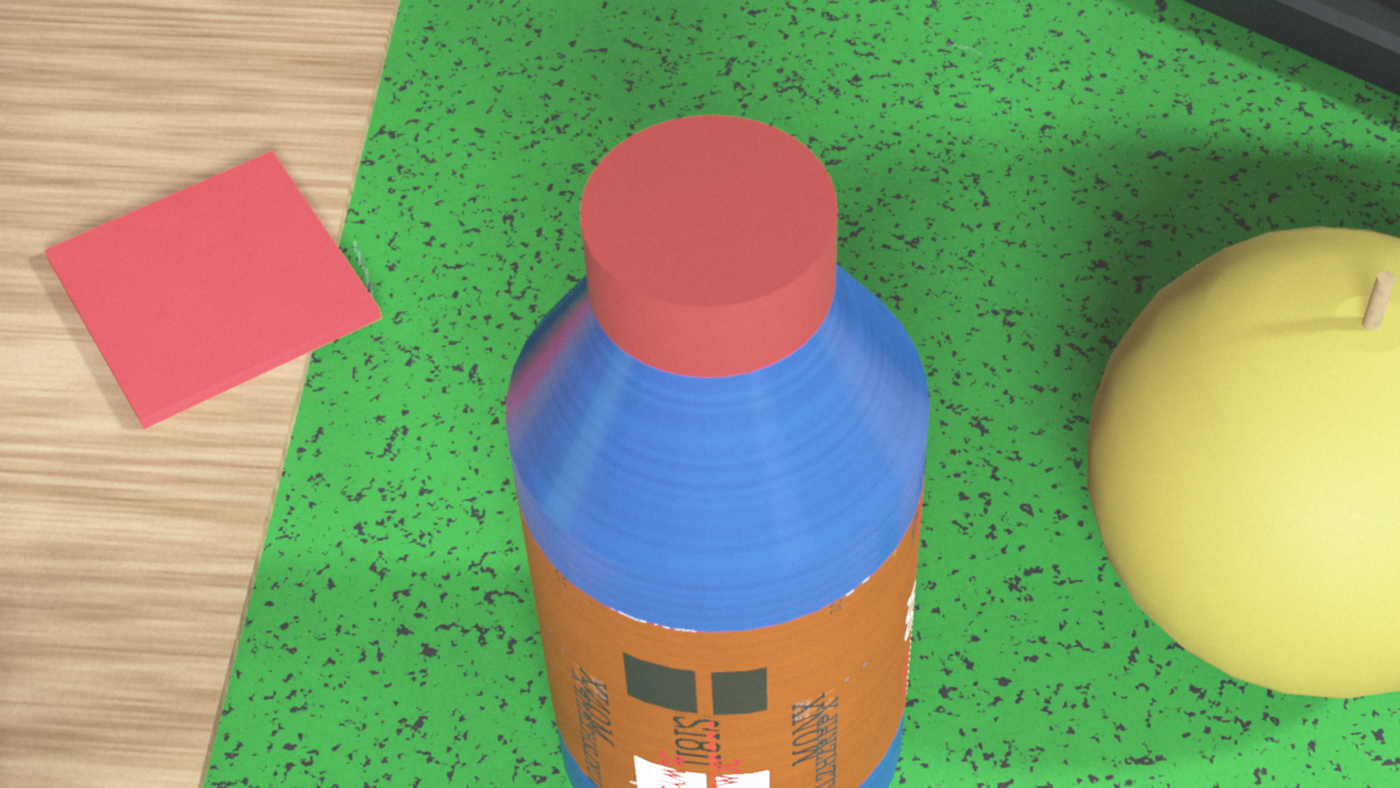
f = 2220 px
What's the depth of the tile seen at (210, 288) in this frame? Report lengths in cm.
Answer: 40.8 centimeters
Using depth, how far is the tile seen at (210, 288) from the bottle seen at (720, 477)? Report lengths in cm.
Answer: 17.1 centimeters
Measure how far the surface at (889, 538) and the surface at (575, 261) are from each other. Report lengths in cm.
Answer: 14.7 centimeters
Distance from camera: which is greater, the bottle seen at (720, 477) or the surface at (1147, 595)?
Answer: the surface at (1147, 595)
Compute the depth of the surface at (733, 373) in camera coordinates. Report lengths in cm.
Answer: 26.0 centimeters
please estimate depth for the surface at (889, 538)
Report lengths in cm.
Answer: 28.4 centimeters
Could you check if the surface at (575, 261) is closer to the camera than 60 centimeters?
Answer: yes
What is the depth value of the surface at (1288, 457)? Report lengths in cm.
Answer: 31.0 centimeters
